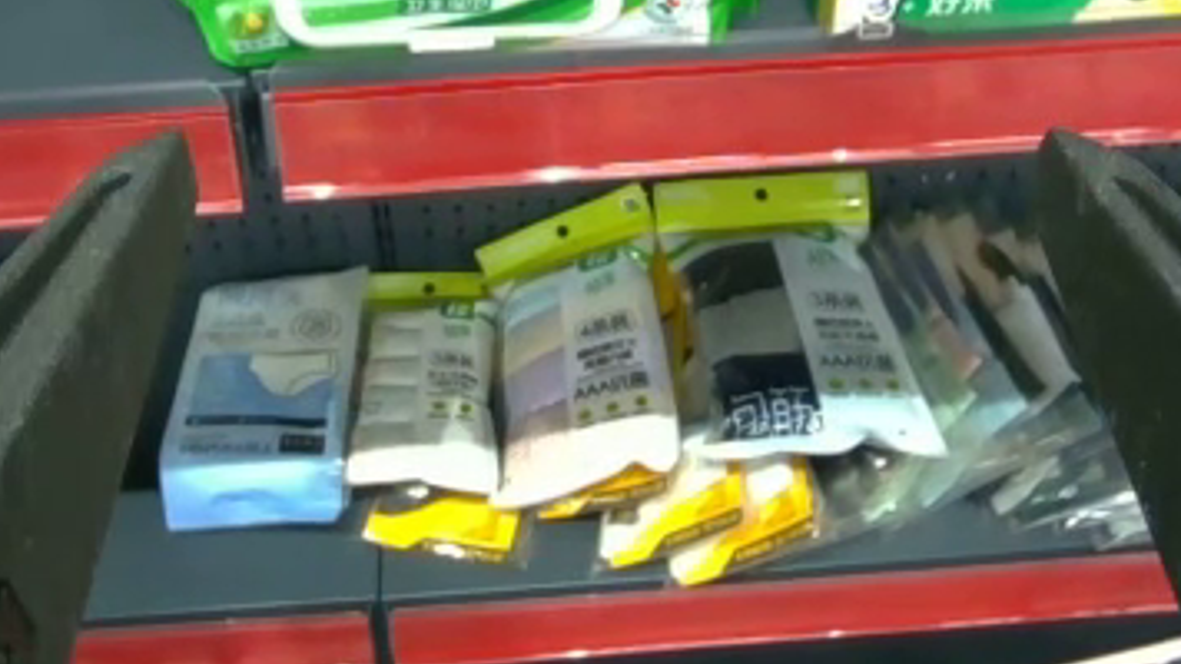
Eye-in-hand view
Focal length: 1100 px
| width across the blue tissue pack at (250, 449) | 12 cm. |
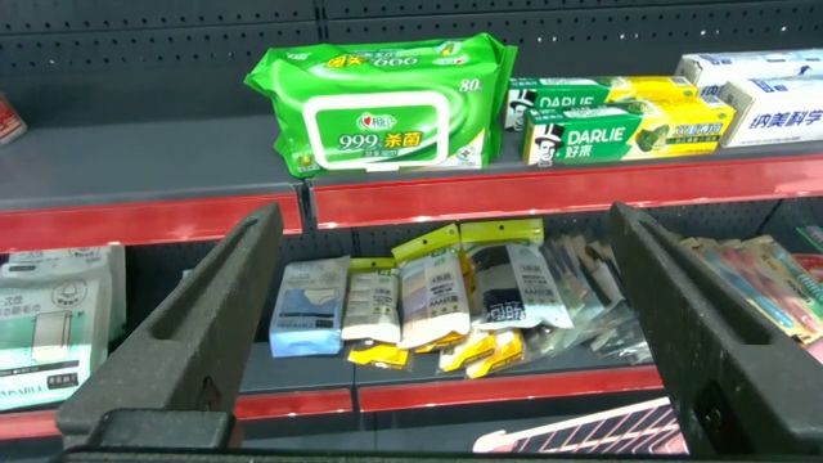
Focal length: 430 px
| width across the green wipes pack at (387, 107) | 11 cm. |
